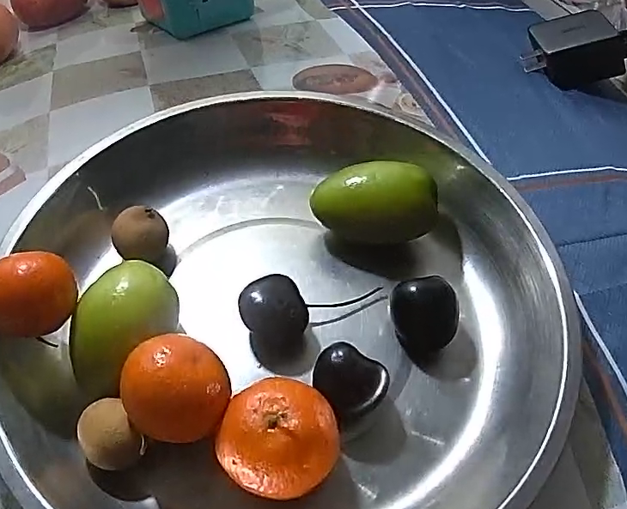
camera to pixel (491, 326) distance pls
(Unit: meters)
0.215 meters.
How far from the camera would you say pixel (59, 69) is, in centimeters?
35.4 centimeters.
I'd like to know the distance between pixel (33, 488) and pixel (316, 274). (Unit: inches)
5.7 inches.
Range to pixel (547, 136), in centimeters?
31.7 centimeters.
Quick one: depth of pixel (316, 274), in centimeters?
23.3 centimeters.
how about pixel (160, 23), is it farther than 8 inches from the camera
Yes.
